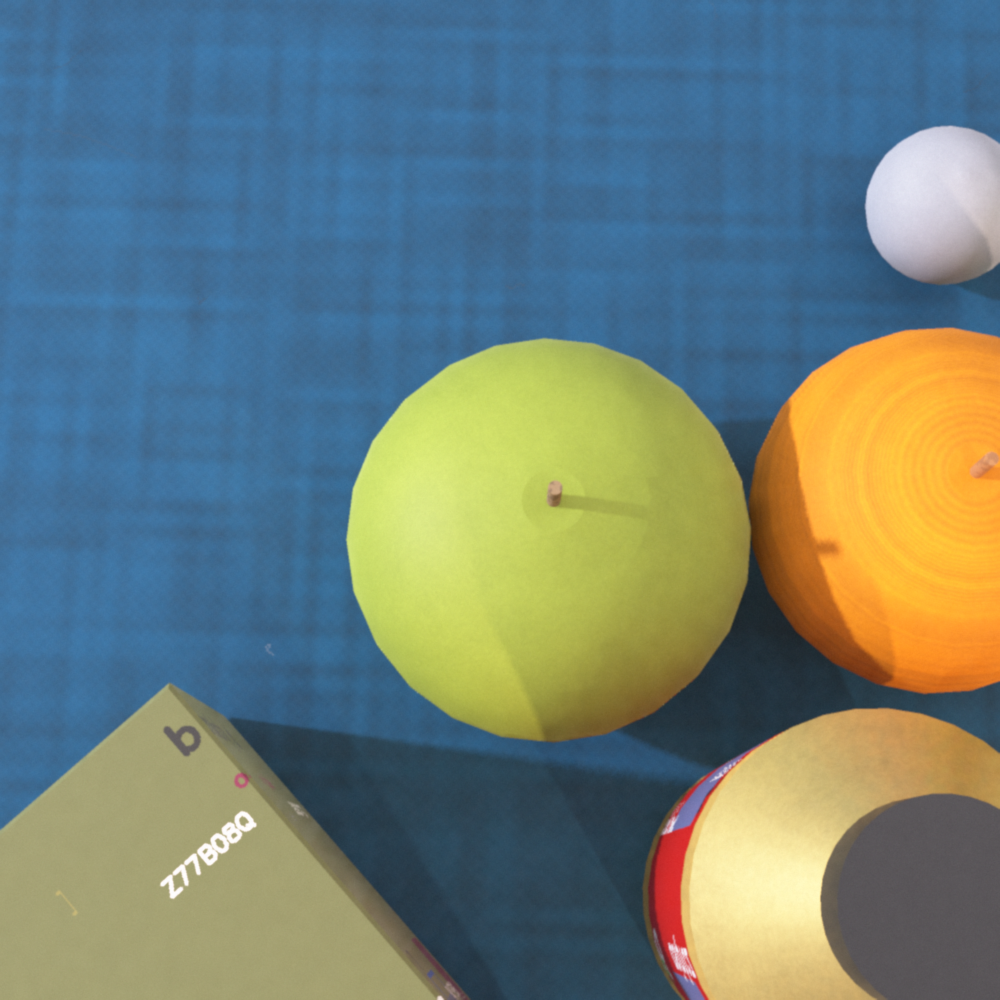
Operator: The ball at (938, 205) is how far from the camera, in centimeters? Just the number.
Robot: 37
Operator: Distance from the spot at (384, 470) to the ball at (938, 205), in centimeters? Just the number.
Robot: 13
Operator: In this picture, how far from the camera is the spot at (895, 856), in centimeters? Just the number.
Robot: 24
